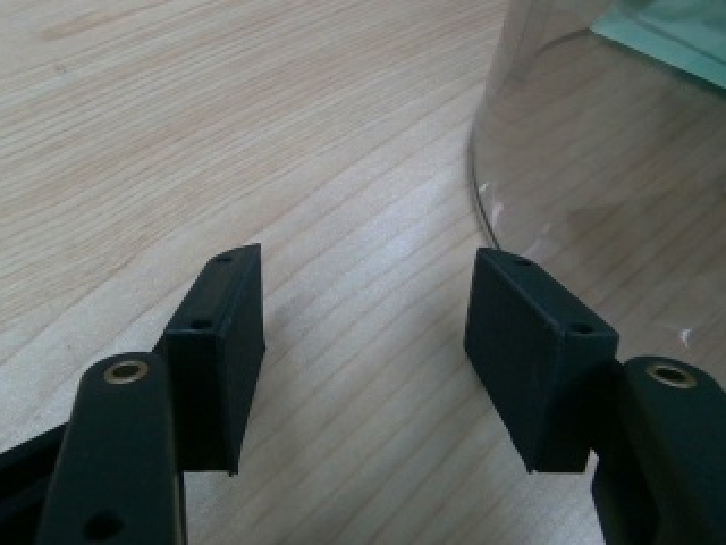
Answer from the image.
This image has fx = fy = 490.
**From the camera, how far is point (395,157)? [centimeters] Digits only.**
14

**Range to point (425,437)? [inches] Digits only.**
4

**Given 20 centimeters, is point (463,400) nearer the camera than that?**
yes

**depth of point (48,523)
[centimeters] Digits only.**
4

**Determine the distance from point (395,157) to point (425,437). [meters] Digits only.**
0.07

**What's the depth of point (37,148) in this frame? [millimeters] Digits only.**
128

